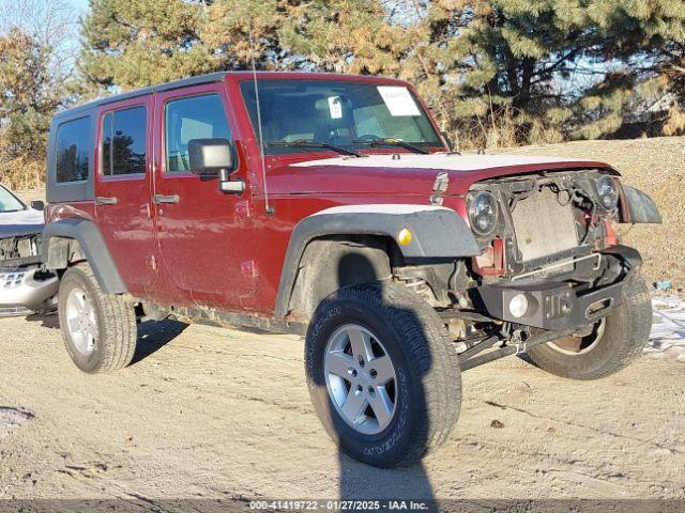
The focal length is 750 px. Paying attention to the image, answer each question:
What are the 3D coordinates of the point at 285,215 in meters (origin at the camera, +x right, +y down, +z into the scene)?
(-0.33, -0.24, 4.32)

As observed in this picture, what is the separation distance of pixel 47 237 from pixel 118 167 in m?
1.10

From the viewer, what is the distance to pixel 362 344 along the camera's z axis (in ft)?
12.9

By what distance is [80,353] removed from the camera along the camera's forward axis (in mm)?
6066

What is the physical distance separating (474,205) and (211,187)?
181cm

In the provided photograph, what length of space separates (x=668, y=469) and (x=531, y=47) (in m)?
11.6

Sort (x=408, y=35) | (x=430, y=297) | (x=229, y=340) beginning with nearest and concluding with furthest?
1. (x=430, y=297)
2. (x=229, y=340)
3. (x=408, y=35)

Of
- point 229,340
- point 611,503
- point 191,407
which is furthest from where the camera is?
point 229,340

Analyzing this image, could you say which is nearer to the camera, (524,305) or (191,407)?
(524,305)

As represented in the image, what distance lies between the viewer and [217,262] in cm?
480

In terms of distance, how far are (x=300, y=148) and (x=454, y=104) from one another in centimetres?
1264

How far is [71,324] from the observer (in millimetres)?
6211

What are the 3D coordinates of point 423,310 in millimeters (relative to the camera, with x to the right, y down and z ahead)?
(404, 270, 3736)

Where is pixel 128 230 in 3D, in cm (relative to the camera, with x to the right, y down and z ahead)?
(-157, -19, 550)

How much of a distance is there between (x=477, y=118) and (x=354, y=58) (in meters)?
3.15

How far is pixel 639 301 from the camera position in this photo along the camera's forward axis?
476cm

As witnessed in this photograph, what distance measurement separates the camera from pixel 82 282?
5984mm

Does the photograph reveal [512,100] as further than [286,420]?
Yes

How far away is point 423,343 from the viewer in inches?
143

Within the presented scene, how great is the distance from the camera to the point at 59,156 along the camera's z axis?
650 cm

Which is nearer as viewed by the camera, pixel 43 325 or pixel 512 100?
pixel 43 325

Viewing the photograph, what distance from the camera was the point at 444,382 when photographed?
11.8 feet

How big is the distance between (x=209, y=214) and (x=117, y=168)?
1.30 metres
